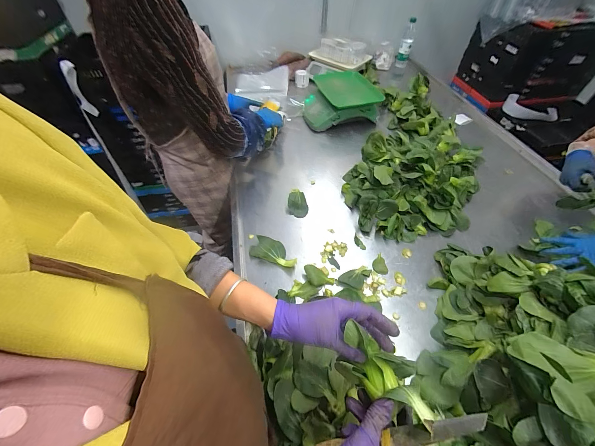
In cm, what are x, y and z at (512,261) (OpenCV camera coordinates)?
(41.9, 7.6, 50.0)

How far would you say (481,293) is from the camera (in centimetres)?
53.3

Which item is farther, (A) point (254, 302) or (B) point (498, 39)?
(B) point (498, 39)

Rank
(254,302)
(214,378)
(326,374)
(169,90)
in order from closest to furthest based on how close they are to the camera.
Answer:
(214,378) < (254,302) < (326,374) < (169,90)

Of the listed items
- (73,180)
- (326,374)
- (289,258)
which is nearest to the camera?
(73,180)

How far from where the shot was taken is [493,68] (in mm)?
1476

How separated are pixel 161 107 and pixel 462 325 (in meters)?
0.804

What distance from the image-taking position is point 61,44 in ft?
3.366

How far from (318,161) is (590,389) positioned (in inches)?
33.11

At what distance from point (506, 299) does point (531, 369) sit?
199 millimetres

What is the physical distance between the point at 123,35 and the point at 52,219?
0.469m

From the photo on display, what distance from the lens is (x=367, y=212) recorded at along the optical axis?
724 millimetres

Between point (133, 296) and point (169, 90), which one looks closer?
point (133, 296)

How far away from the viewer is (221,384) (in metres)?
0.229

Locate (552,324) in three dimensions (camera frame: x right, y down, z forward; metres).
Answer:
(0.409, 0.163, 0.412)

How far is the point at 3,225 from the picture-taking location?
146mm

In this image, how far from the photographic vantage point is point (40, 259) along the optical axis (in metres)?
0.157

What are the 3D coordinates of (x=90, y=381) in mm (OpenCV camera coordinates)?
(-126, 97, 157)

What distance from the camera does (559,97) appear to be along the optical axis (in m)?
1.560

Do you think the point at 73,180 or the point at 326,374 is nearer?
the point at 73,180

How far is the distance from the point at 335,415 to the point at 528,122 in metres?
1.771

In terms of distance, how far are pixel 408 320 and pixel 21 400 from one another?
0.602 metres

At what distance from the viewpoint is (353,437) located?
281 millimetres
